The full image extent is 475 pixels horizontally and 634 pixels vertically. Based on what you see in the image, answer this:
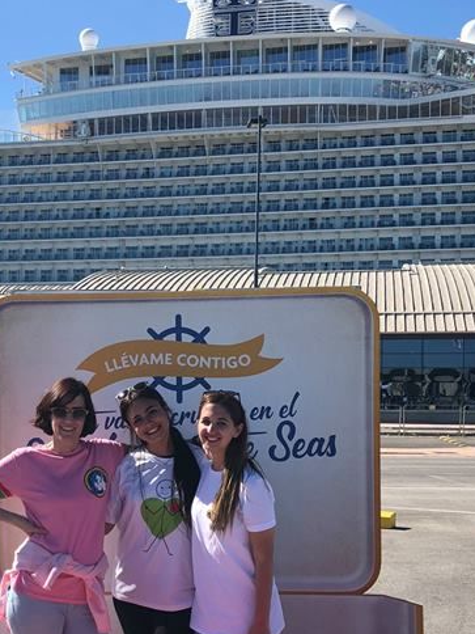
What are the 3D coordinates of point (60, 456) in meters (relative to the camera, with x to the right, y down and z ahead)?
(-0.72, 0.57, 3.86)

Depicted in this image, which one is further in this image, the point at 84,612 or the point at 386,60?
the point at 386,60

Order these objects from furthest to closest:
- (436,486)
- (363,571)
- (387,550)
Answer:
(436,486), (387,550), (363,571)

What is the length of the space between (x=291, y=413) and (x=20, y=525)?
145 centimetres

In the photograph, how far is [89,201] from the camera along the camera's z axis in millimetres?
77910

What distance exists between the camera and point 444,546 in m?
10.8

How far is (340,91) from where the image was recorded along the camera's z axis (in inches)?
3143

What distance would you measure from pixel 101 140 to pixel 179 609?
255 feet

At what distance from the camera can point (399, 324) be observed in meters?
41.9

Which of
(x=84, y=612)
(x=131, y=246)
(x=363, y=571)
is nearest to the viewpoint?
(x=84, y=612)

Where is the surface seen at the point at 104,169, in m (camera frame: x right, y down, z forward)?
(-10.90, -11.91, 78.85)

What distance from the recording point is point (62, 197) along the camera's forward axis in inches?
3097

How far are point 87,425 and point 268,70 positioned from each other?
80.7 m

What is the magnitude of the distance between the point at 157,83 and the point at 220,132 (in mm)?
8976

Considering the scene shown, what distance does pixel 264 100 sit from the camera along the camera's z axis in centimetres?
7905

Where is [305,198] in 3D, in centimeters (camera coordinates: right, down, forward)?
(512, -899, 7578)

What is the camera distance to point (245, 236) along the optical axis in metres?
74.9

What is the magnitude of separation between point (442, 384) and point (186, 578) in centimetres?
3925

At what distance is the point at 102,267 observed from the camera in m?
76.0

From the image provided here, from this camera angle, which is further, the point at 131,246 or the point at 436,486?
the point at 131,246

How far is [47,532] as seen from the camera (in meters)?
3.77

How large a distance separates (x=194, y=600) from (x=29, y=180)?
257ft

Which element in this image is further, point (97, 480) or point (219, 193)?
point (219, 193)
